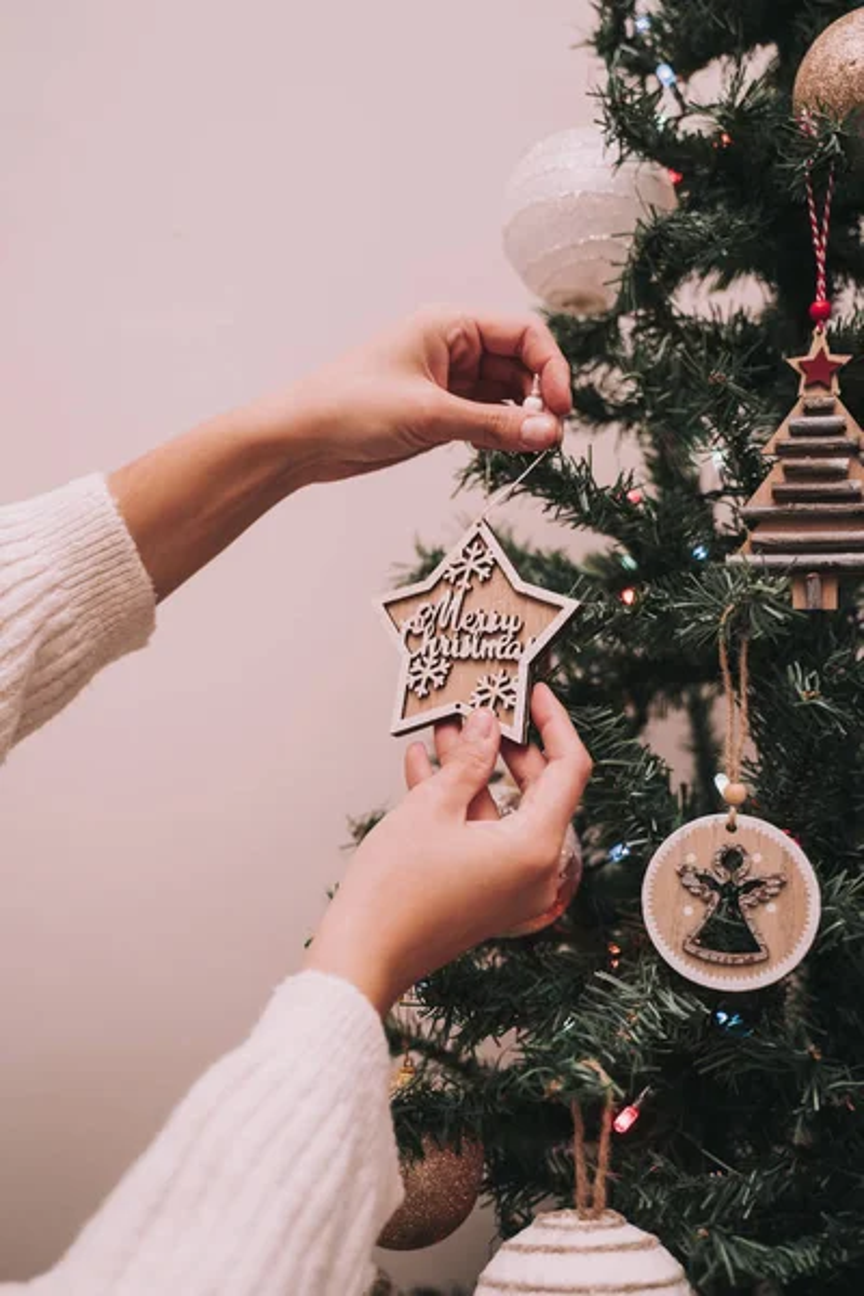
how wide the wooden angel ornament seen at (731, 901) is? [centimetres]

around 7.9 centimetres

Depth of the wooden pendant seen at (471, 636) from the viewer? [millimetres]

around 778 millimetres

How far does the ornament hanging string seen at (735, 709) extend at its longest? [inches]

around 4.3 inches

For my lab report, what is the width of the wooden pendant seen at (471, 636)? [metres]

around 0.076 metres

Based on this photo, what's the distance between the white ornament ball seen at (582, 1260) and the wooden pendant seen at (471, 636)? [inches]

around 10.1 inches

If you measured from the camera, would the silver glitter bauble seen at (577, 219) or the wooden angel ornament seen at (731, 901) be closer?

the wooden angel ornament

